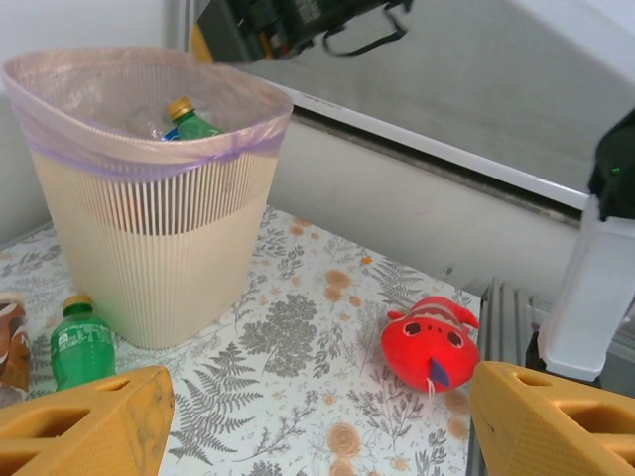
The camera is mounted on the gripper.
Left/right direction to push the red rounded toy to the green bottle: left.
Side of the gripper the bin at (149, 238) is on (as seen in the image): left
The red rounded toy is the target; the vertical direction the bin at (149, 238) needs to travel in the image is down.
